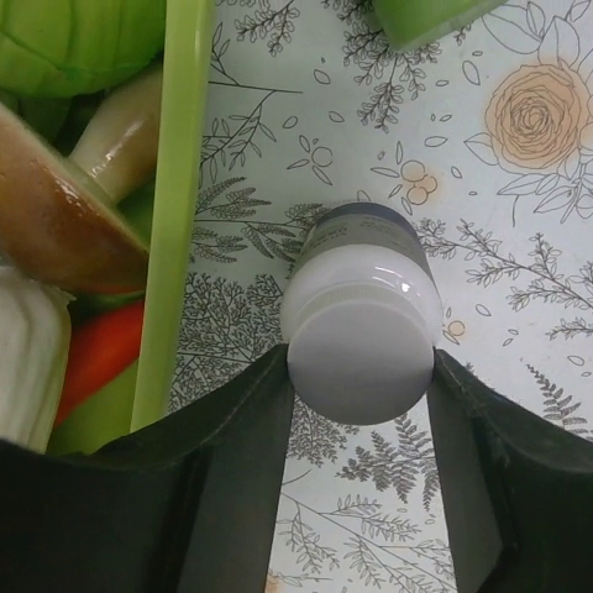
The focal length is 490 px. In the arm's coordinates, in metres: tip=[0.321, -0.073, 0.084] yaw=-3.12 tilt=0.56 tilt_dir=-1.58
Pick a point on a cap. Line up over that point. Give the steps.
Cap: at (362, 352)
Going straight down, the gripper lands at: (360, 359)
Error right in the image ≈ 0.000 m
Error up in the image ≈ 0.011 m
Image right, in the arm's axes = (cos(yaw), sin(yaw)) = (cos(-3.12), sin(-3.12)) = (-1.000, -0.022)
Image up, in the arm's axes = (-sin(yaw), cos(yaw)) = (0.022, -1.000)
Move = error right · image right + error up · image up = 0.000 · (-1.000, -0.022) + 0.011 · (0.022, -1.000) = (0.000, -0.011) m
Target = tip + move = (0.321, -0.073) + (0.000, -0.011) = (0.321, -0.084) m
Length of the move = √(0.000² + (-0.011)²) = 0.011 m
Lined up already (within 0.02 m)? 0.011 < 0.02, so yes
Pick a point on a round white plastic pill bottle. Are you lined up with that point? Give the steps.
Round white plastic pill bottle: at (362, 309)
Going straight down, the gripper lands at: (360, 359)
Error right in the image ≈ 0.001 m
Error up in the image ≈ 0.024 m
Image right, in the arm's axes = (cos(yaw), sin(yaw)) = (cos(-3.12), sin(-3.12)) = (-1.000, -0.022)
Image up, in the arm's axes = (-sin(yaw), cos(yaw)) = (0.022, -1.000)
Move = error right · image right + error up · image up = 0.001 · (-1.000, -0.022) + 0.024 · (0.022, -1.000) = (0.000, -0.024) m
Target = tip + move = (0.321, -0.073) + (0.000, -0.024) = (0.321, -0.097) m
Length of the move = √(0.000² + (-0.024)²) = 0.024 m
Lined up (within 0.02 m)? 0.024 ≥ 0.02, so no
